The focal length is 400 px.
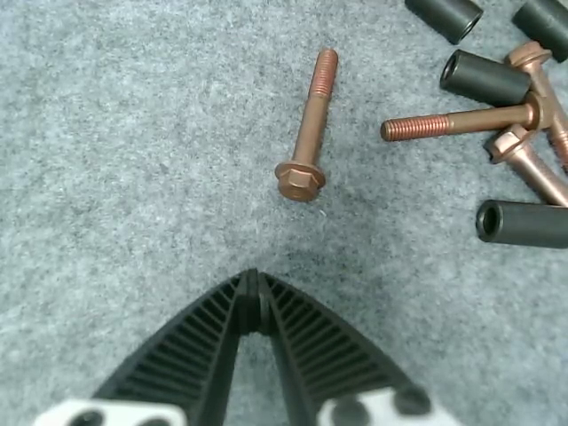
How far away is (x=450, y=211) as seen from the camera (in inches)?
6.90

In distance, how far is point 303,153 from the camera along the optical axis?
16.4 cm

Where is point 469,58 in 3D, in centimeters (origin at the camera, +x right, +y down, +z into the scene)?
(8.4, -7.0, 18.1)

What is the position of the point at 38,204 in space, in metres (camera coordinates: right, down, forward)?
(-0.097, -0.004, 0.159)

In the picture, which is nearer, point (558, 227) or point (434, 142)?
point (558, 227)

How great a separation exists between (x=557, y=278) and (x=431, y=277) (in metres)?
0.06

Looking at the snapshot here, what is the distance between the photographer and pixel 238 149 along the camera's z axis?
17.4cm

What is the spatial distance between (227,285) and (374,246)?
2.81 inches

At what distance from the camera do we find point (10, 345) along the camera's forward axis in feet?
0.47

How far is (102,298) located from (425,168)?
0.475 feet

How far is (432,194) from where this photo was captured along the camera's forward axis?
177 millimetres

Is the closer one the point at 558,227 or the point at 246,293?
the point at 246,293

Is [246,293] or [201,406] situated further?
[246,293]

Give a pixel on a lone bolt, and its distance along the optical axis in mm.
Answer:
[306,133], 168 mm

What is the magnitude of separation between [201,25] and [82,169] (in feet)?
0.29

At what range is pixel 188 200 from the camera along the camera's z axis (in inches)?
6.51

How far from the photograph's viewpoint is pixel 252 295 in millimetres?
119

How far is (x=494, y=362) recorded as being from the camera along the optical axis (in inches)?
6.23
